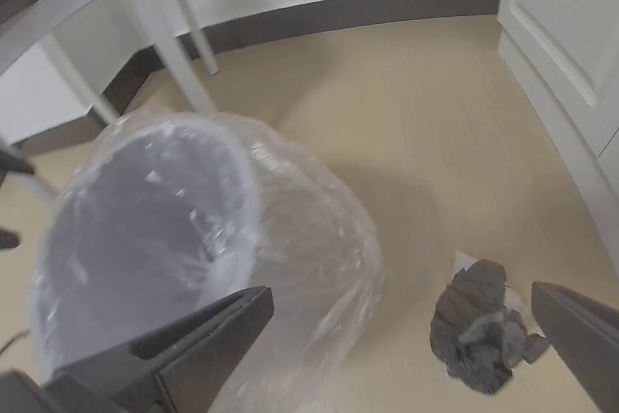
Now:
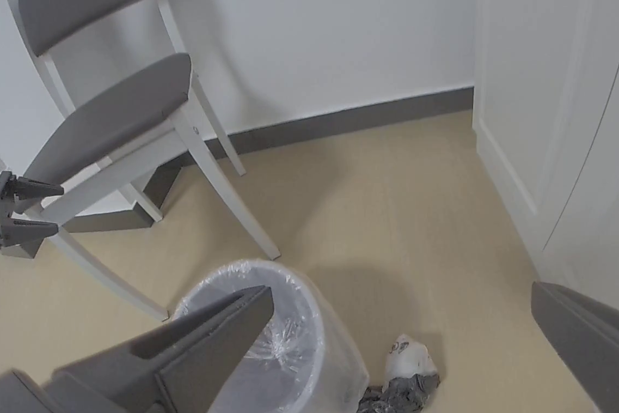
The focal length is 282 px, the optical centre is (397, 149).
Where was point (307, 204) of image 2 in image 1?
[287, 100]
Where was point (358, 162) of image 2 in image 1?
[354, 57]
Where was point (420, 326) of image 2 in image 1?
[427, 253]
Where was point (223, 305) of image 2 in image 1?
on the gripper
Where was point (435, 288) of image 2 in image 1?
[449, 204]
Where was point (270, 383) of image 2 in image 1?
hidden
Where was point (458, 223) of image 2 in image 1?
[478, 128]
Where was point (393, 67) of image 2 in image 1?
out of view
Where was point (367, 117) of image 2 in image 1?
[368, 11]
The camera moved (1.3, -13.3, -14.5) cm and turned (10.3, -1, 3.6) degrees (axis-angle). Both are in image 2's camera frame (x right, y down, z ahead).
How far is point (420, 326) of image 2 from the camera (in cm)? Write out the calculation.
In image 1: (427, 253)
Lens distortion: too large to triangulate
Estimated depth ≈ 48.0 cm
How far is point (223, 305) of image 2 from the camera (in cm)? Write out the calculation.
In image 1: it moves with the camera, so can't triangulate
Estimated depth ≈ 7.0 cm
